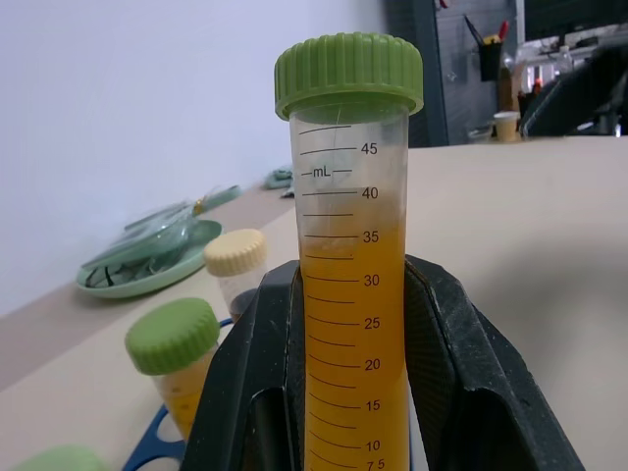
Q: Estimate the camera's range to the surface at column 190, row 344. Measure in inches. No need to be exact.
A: 6 in
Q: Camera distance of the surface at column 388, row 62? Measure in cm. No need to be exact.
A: 8 cm
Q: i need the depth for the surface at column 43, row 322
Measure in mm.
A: 461 mm
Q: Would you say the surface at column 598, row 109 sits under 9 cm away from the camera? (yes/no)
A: no
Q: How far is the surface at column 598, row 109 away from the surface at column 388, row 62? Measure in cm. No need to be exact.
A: 17 cm
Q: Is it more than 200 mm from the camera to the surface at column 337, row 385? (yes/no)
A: no
